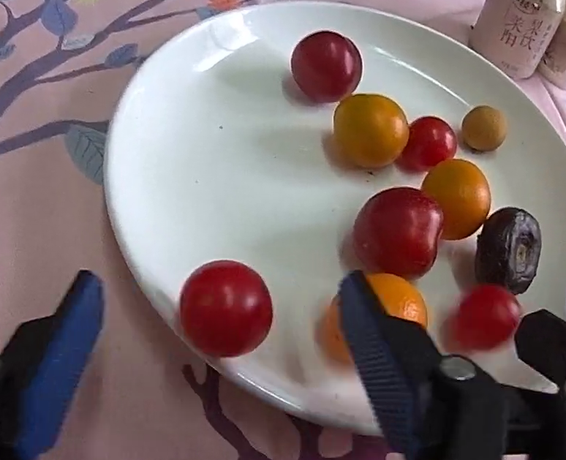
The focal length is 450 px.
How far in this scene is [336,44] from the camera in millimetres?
227

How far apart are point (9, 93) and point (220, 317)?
199mm

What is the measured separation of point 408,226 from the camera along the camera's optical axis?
173 mm

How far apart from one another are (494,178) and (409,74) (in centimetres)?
8.8

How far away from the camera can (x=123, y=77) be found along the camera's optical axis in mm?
247

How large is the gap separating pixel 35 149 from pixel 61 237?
0.188 ft

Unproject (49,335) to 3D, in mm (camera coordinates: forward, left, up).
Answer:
(84, 48, -24)

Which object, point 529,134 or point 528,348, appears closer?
point 528,348

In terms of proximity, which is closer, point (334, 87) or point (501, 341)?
point (501, 341)

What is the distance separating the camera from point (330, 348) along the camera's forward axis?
0.170m

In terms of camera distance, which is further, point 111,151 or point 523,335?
point 111,151

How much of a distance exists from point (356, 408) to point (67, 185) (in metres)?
0.161

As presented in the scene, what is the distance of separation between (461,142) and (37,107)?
9.95 inches

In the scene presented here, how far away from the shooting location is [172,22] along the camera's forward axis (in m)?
0.287

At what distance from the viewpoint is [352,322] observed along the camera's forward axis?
11.7cm

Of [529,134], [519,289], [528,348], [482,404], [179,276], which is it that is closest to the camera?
[482,404]

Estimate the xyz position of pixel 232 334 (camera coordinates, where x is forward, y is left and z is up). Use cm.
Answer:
(12.9, 1.4, -3.1)

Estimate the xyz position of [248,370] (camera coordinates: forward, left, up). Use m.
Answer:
(0.139, 0.010, -0.045)

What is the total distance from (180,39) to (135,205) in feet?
0.356

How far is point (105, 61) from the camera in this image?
252 mm

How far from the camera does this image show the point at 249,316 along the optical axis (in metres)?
0.130

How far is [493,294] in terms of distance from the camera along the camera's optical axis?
0.165 meters

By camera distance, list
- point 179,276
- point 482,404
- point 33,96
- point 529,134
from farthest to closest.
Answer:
1. point 529,134
2. point 33,96
3. point 179,276
4. point 482,404
